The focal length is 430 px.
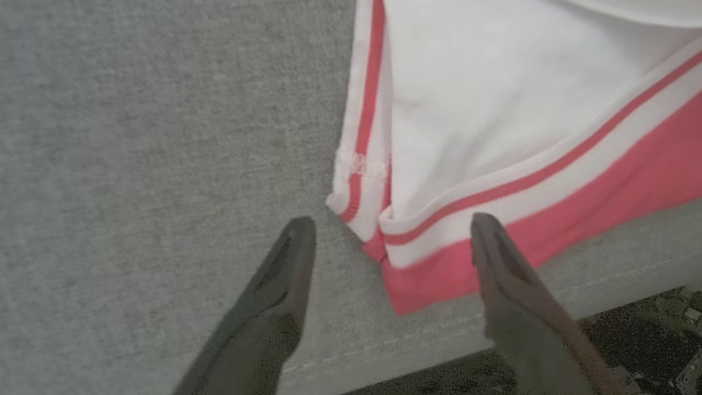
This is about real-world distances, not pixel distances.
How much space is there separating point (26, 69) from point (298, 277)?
0.077 m

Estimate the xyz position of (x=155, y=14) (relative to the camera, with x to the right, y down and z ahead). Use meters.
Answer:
(-0.045, -0.043, 0.103)

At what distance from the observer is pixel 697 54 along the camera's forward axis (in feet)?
0.403

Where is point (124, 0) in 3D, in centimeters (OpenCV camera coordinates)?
(-5.2, -4.5, 10.1)

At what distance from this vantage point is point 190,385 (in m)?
0.066

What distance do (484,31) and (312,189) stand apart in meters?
0.064

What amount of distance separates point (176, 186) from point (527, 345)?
0.086m

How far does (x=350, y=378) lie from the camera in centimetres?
13.0

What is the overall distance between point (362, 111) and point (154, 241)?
0.199 ft

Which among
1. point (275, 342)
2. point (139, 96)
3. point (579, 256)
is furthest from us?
point (579, 256)

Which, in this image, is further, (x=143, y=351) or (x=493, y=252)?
(x=143, y=351)

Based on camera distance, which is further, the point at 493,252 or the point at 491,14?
the point at 491,14

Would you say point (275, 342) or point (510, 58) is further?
point (510, 58)

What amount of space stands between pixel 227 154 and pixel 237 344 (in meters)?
0.052

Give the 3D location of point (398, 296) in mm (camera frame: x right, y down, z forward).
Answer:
(13, 27, 118)

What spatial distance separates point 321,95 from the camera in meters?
0.112

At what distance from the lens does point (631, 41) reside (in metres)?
0.121

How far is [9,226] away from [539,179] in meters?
0.135

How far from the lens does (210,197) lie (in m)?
0.111

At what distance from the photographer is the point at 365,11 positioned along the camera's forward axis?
110 millimetres

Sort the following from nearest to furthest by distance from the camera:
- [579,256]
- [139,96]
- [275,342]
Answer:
[275,342] → [139,96] → [579,256]

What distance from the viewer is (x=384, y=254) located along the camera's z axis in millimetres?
115

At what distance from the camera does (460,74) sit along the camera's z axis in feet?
0.371
